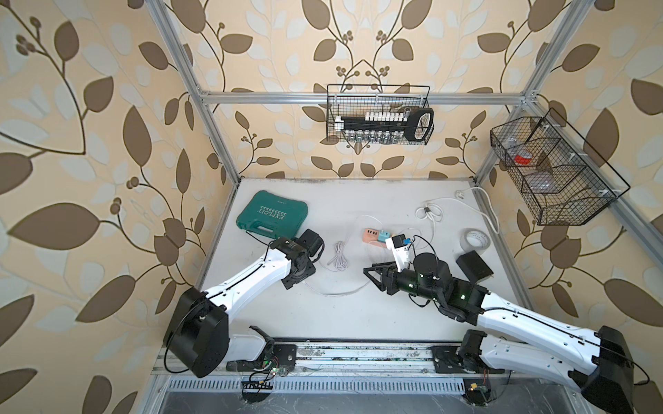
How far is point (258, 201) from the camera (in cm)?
109.3
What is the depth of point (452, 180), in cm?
121.8
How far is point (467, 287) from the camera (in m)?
0.56
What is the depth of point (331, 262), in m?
0.94
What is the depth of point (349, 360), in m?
0.76
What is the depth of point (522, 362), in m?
0.55
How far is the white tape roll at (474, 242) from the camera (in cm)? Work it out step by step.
Actual size ≈ 10.3 cm
Edge pixels: (464, 232), (484, 252)
Size in the image = √((484 − 464)² + (252 − 232)²) = 28 px
Focal length ≈ 250 px
Depth = focal length × actual size ÷ size in the image = 250 × 10.3 ÷ 28 = 92.0 cm
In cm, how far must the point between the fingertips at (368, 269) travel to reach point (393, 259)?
10.3
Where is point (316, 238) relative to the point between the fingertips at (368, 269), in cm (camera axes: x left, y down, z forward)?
14.6, -9.2, -3.4
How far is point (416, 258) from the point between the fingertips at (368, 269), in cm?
18.3
